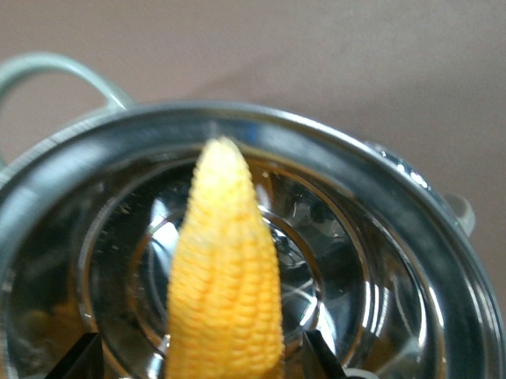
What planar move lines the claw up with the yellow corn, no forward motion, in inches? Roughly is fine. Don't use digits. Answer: zero inches right and two inches up
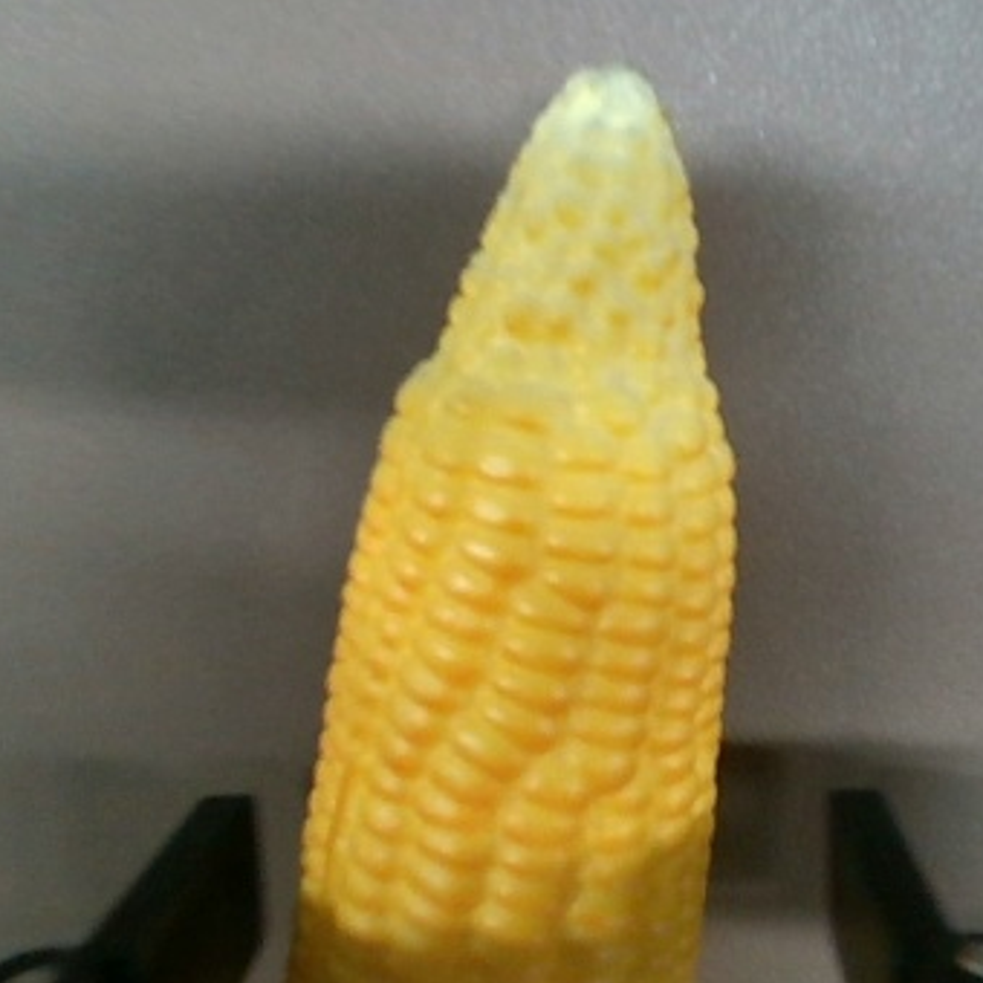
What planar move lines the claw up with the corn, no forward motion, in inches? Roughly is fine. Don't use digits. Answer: zero inches right and two inches up
